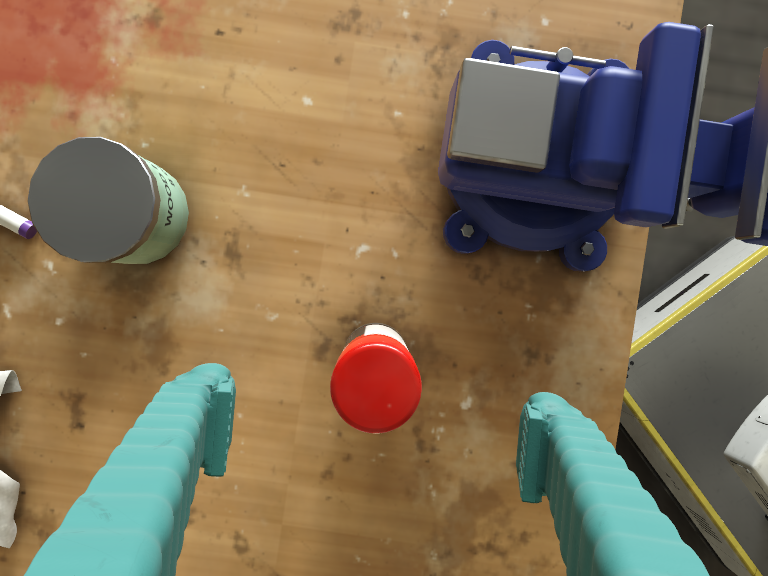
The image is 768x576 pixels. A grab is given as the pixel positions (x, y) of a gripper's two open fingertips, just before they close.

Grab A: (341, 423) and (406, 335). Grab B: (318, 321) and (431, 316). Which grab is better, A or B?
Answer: A

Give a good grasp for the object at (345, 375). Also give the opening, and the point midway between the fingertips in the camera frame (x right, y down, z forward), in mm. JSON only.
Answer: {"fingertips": [[319, 382], [432, 380]], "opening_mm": 84, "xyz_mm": [-6, 69, 440]}

